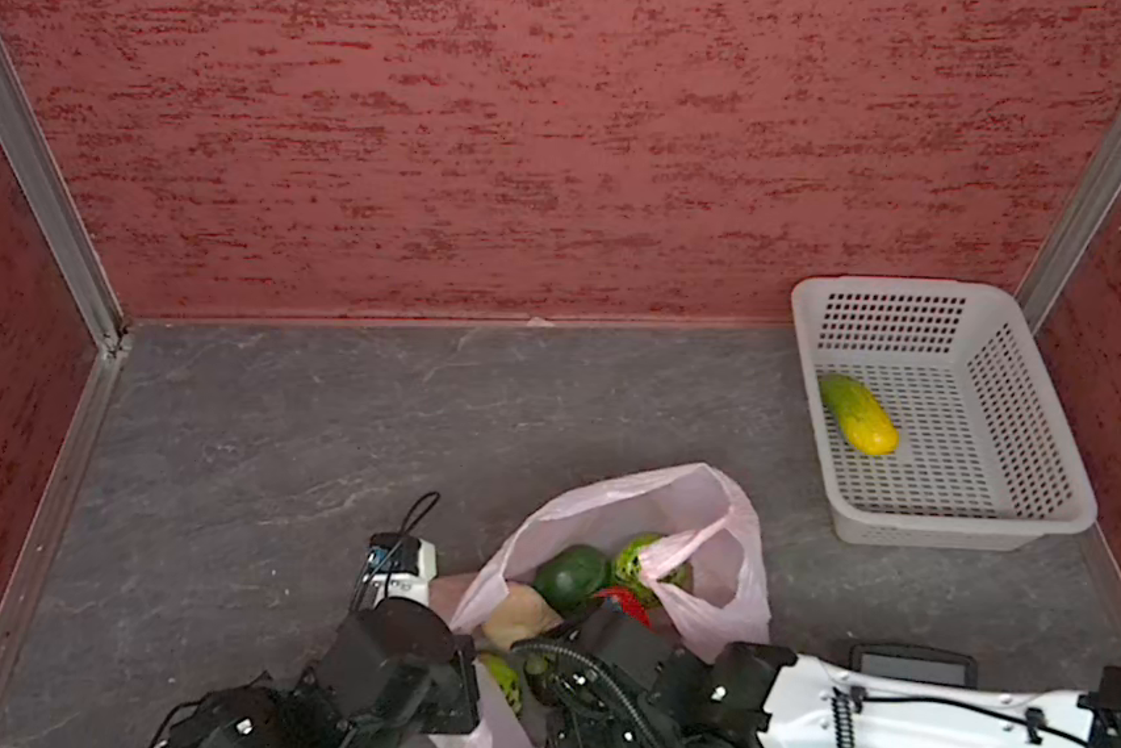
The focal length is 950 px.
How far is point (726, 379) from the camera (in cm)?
119.2
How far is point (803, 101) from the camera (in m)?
1.015
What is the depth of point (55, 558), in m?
1.024
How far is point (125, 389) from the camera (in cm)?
118.5
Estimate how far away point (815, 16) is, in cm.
94.6
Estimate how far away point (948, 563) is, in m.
1.023
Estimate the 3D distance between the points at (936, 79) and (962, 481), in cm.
44.2
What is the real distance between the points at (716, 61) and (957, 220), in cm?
38.8
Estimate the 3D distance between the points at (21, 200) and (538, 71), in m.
0.603
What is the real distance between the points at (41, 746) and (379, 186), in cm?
67.5
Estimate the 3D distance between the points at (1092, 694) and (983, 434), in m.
0.701
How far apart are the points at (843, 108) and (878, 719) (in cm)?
71.7
